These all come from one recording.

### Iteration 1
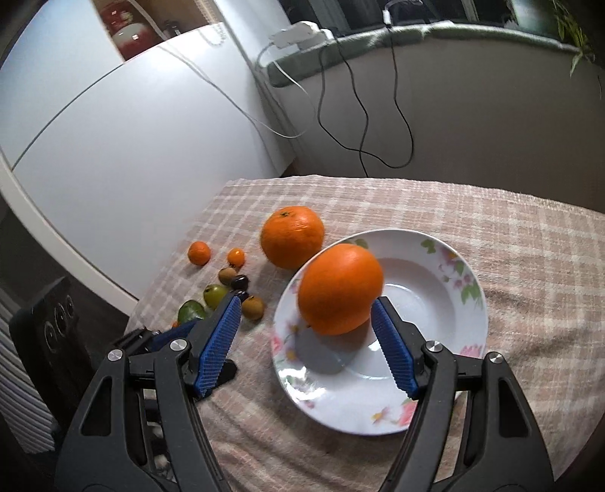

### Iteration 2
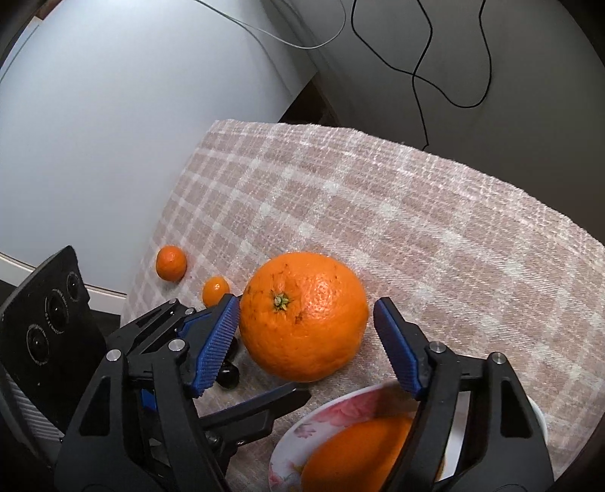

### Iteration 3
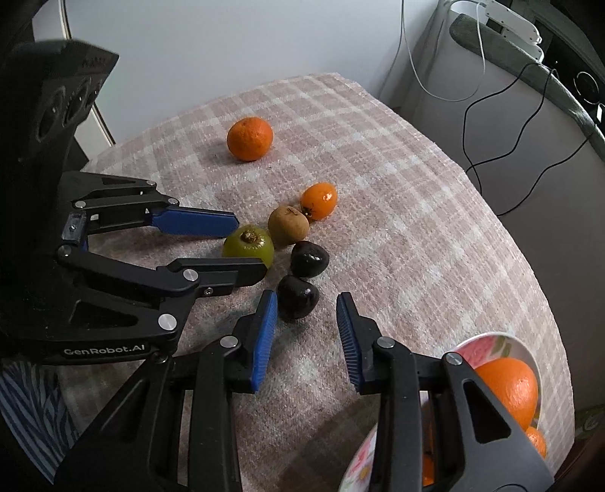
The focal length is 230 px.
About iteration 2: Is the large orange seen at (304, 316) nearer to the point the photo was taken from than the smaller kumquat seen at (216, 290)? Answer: yep
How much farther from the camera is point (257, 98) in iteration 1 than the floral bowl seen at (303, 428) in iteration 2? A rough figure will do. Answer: 19 inches
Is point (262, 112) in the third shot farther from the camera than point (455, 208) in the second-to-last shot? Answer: yep
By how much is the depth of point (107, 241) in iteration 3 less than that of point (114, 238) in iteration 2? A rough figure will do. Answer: 6 inches
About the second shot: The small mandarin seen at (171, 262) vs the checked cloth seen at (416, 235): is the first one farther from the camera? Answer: yep
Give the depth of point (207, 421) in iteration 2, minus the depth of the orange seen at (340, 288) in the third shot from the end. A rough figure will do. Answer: -4 inches
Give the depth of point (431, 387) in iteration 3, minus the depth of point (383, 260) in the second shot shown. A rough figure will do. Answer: -3 inches
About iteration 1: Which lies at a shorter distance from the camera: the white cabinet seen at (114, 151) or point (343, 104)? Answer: the white cabinet seen at (114, 151)
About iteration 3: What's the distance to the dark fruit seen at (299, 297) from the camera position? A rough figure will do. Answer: 5 inches
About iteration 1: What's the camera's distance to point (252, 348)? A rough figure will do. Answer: 9 inches
